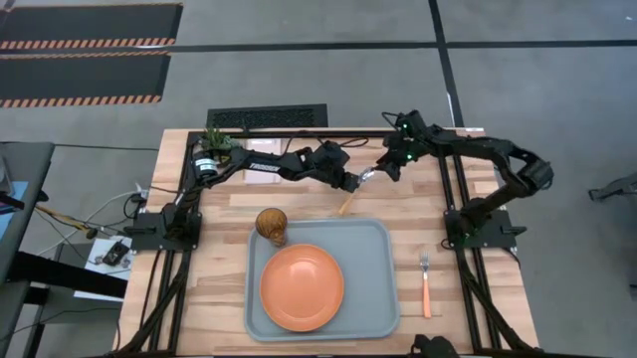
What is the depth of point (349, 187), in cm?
92.6
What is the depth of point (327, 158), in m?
0.886
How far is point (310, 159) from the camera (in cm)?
90.4
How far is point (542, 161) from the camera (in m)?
0.681
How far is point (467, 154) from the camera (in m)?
0.790
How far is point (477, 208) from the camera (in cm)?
88.1
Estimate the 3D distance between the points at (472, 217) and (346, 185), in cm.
36.6
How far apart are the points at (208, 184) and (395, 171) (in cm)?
53.1
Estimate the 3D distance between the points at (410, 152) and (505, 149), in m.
0.287
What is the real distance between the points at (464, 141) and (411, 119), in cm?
16.8
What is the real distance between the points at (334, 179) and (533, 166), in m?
0.507
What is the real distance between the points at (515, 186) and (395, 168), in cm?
33.3
